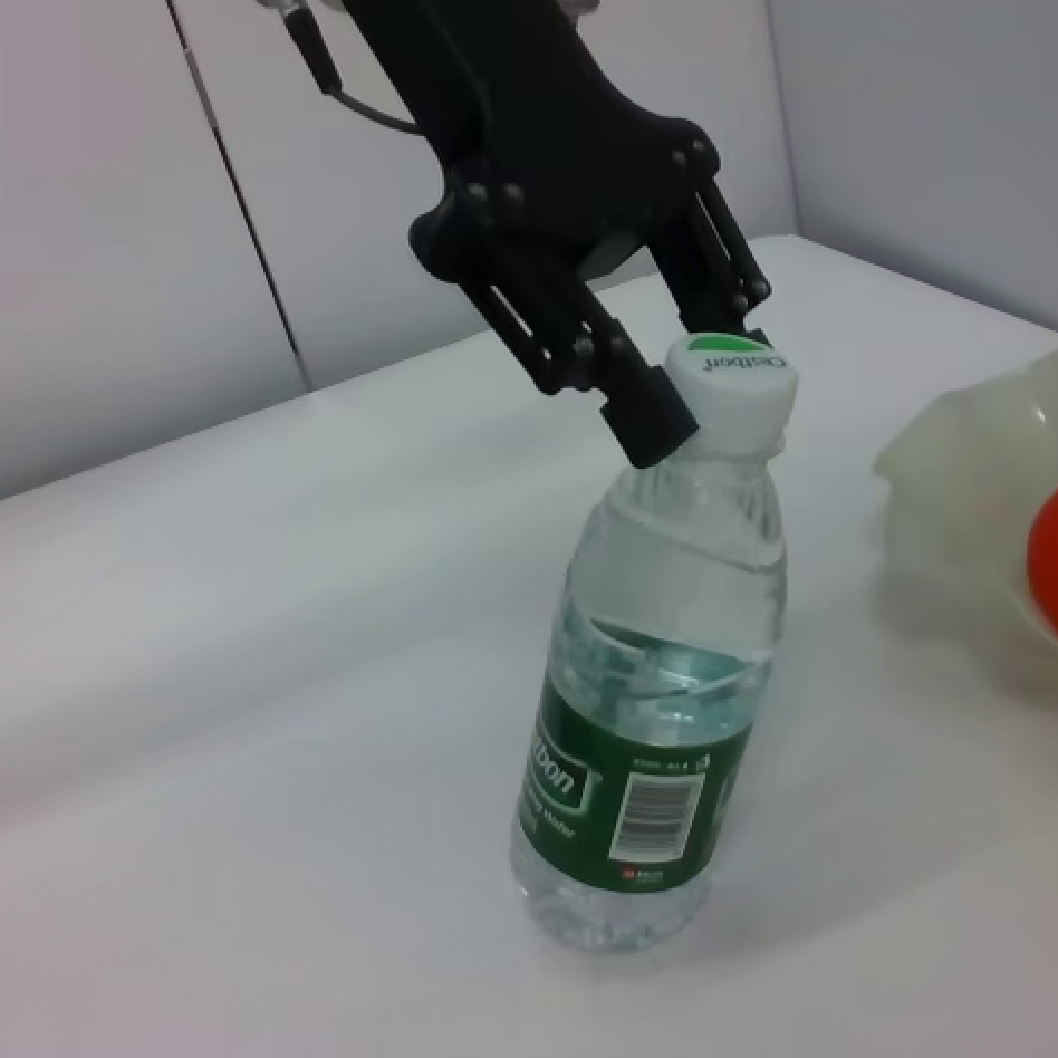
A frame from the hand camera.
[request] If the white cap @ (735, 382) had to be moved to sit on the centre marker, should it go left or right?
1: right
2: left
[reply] 2
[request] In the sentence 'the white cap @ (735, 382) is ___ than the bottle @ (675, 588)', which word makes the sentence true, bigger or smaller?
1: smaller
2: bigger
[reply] 1
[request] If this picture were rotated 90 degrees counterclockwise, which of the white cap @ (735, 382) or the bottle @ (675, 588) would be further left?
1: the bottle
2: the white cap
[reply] 2
